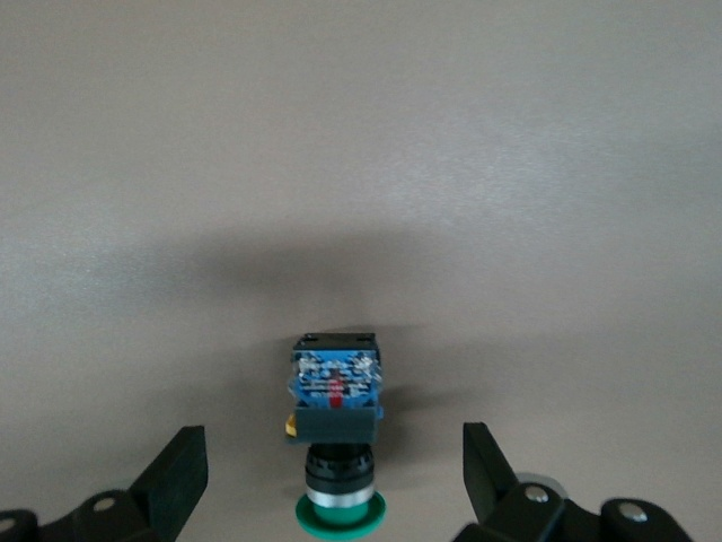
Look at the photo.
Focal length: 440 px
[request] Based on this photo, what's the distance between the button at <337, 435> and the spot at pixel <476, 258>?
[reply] It's about 0.095 metres.
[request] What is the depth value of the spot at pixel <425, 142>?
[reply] Roughly 0.187 metres.
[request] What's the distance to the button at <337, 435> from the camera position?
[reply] Its depth is about 0.173 metres.
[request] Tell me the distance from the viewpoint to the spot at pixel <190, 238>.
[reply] Depth: 0.195 metres.
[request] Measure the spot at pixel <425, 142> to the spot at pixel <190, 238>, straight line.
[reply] 0.112 metres or so.
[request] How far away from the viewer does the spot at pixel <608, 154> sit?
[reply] Looks like 0.184 metres.
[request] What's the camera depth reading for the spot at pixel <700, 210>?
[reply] It's roughly 0.185 metres from the lens.
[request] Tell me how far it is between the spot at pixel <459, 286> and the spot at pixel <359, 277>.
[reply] The distance is about 0.045 metres.
